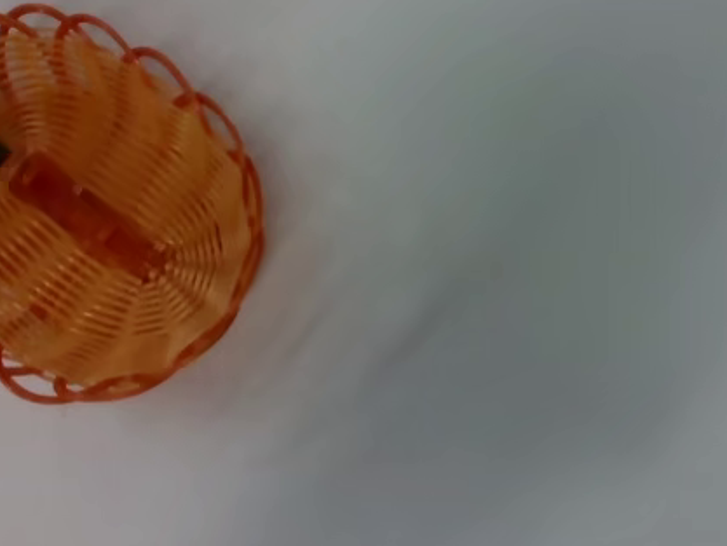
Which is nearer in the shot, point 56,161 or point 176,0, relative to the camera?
point 56,161

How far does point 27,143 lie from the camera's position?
26.6 cm

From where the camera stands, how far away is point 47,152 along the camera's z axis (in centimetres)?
26.9

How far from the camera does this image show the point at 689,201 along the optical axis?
1.049 ft

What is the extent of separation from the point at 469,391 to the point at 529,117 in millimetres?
84

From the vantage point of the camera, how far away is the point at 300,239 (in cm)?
32.9

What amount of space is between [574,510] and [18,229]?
6.81 inches

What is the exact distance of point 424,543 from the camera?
1.052ft

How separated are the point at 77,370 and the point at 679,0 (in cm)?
20.4

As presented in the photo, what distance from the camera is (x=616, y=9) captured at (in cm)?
32.5

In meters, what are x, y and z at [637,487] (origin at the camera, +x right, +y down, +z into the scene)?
(0.078, 0.061, 0.316)

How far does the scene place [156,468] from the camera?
0.329 meters

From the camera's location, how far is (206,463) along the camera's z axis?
0.328 m

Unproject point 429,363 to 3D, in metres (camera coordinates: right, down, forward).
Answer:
(0.020, 0.027, 0.324)

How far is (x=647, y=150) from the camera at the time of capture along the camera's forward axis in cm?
32.2

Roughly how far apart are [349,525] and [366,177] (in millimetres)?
104

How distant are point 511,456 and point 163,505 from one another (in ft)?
0.343

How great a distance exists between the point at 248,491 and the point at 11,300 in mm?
98

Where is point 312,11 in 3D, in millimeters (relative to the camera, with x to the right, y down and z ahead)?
(-16, -82, 334)
